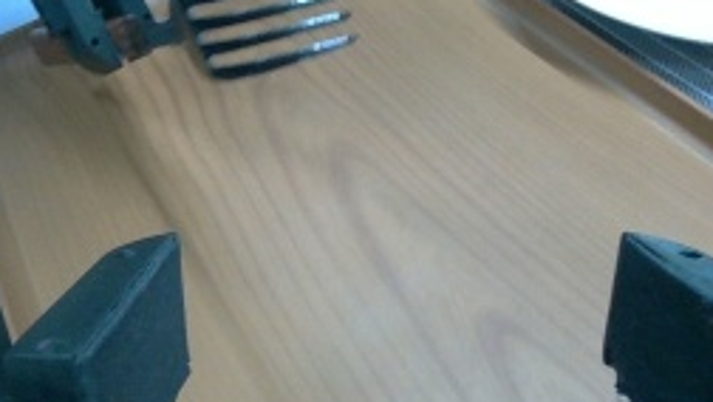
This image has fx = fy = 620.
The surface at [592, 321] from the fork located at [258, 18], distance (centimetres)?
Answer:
22.3
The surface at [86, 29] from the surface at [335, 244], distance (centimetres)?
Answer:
11.5
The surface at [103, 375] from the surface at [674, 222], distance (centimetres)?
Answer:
21.3
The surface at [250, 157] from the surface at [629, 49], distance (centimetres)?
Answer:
17.9
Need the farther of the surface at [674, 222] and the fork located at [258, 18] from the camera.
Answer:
fork located at [258, 18]
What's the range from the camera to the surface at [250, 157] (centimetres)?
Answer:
26.6
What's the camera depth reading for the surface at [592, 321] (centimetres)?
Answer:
20.5
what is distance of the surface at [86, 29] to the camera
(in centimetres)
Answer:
21.1
